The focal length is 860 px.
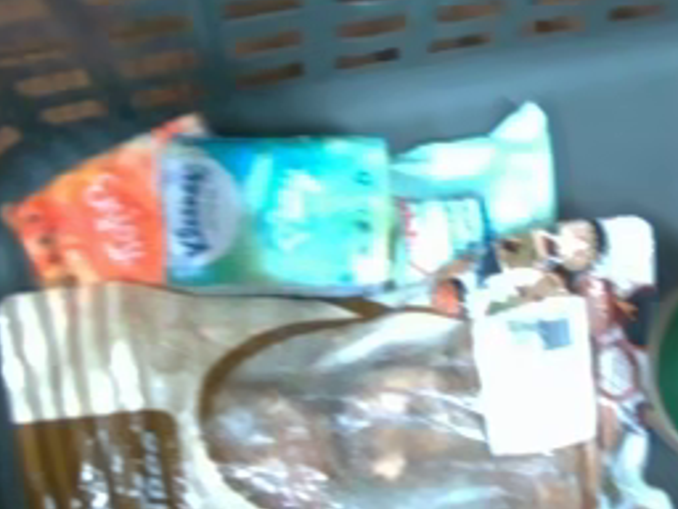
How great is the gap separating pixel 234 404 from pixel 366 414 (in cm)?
4.4

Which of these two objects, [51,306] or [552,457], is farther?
[51,306]

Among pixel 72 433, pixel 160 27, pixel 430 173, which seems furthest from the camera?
pixel 430 173

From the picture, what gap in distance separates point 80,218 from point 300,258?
0.261 feet

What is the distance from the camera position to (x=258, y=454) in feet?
0.94

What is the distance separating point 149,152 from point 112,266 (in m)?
0.04

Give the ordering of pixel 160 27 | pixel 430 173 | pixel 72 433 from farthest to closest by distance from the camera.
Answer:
pixel 430 173 > pixel 72 433 > pixel 160 27

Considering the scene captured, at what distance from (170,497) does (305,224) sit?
0.10 meters

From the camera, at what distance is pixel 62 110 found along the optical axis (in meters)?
0.32

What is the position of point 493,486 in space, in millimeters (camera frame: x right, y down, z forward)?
(53, 80, 288)

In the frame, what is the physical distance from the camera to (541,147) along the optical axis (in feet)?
1.10

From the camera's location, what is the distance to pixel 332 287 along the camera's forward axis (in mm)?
300

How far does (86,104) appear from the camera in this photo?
32.1 centimetres

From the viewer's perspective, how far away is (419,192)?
322mm

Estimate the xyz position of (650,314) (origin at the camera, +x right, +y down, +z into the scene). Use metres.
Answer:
(0.107, 0.020, 0.286)

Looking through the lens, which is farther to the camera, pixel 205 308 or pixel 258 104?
pixel 258 104

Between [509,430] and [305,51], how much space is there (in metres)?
0.15

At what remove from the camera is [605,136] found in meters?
0.35

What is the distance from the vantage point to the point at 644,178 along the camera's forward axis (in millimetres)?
351

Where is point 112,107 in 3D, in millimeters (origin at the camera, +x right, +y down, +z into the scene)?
(-80, -52, 327)

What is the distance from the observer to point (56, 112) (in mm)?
320

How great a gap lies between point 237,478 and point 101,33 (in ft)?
0.48

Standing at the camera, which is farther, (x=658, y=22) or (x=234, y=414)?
(x=658, y=22)
